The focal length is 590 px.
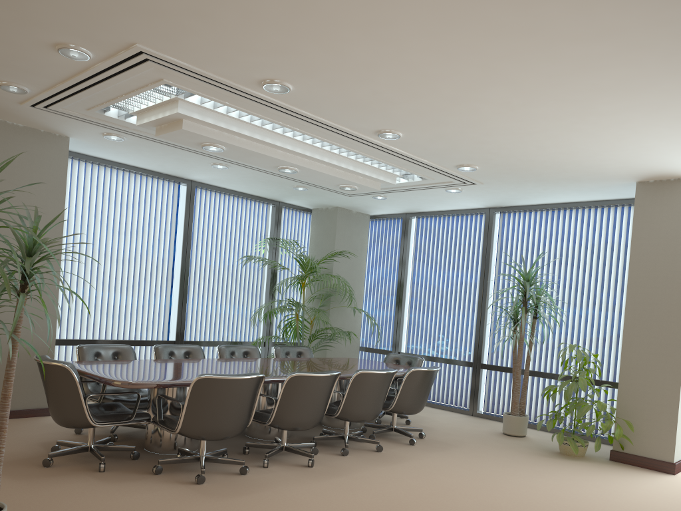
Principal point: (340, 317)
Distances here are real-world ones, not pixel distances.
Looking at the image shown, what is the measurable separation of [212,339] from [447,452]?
418cm

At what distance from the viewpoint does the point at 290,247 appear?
966cm

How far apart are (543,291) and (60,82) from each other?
18.5 ft

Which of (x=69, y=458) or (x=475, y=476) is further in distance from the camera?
(x=475, y=476)

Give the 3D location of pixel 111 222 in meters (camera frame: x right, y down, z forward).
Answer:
(-2.95, -1.23, 7.55)

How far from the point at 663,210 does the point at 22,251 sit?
603cm

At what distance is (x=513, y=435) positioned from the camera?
7.28 meters

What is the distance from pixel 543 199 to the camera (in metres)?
7.62

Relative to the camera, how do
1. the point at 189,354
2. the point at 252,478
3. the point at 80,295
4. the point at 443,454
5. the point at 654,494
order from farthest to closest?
the point at 80,295, the point at 189,354, the point at 443,454, the point at 654,494, the point at 252,478

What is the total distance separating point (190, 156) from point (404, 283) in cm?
410

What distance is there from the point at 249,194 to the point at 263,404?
4038 millimetres

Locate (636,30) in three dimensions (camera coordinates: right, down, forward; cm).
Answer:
(158, -154, 314)

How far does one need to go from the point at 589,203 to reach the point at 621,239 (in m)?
0.60

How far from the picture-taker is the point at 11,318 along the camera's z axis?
6079 mm

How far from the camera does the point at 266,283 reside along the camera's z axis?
944 centimetres

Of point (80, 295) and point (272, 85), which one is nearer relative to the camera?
point (272, 85)

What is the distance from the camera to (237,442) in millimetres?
5881

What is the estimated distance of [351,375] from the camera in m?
6.11

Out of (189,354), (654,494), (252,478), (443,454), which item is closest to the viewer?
(252,478)

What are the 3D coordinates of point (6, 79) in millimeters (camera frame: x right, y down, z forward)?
(-2672, -1905, 4689)

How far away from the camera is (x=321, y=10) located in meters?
3.20

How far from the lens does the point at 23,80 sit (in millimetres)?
4675
